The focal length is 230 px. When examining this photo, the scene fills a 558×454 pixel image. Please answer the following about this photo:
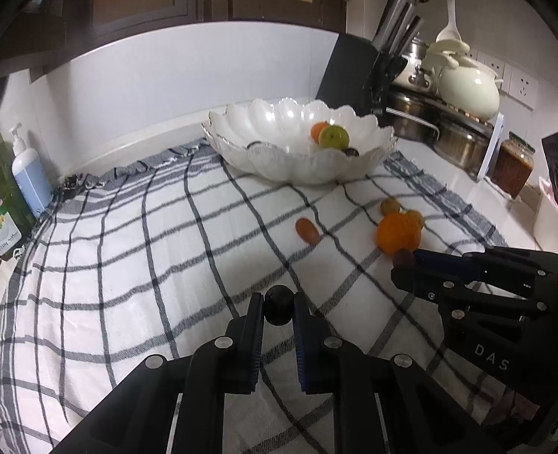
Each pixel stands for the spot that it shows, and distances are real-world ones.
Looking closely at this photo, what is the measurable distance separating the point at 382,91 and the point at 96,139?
1.810ft

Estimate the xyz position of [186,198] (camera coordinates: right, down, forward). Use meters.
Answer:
(-0.117, -0.037, 0.272)

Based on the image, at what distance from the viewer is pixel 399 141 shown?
0.475 metres

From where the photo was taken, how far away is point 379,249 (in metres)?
0.211

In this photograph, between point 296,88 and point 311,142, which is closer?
point 311,142

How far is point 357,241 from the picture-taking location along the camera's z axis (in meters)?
0.218

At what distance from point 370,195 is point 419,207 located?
7.3 cm

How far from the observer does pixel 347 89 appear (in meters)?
0.383

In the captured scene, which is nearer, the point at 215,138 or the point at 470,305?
the point at 470,305

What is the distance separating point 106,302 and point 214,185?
0.195 m

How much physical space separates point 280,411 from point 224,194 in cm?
23.9

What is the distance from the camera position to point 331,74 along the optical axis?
0.398 metres

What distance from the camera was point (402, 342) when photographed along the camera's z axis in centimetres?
13.9

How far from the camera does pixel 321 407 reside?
0.109 meters

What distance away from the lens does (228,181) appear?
30.2 cm

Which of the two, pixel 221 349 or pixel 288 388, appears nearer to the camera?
pixel 221 349

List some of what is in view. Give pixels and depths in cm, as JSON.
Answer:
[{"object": "small round black fruit", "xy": [279, 303], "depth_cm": 11.1}]

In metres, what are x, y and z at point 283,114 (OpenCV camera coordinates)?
(0.009, -0.222, 0.417)
